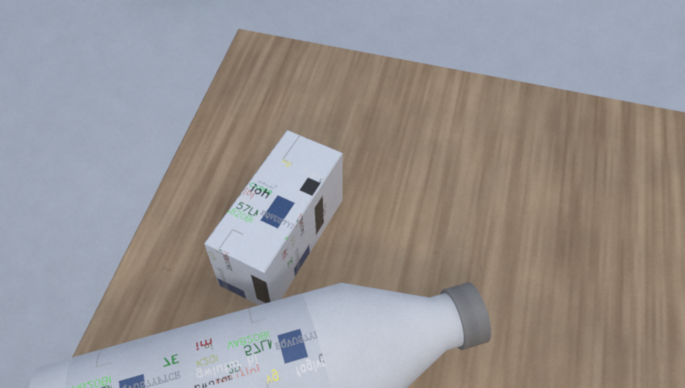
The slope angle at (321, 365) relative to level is 24°.
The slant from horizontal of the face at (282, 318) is 24°.
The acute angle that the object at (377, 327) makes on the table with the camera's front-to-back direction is 73°.
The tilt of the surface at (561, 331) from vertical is 90°.
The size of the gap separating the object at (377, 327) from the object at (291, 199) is 0.01 m.
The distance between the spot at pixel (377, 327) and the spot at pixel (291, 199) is 0.09 m.
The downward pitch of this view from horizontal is 56°.
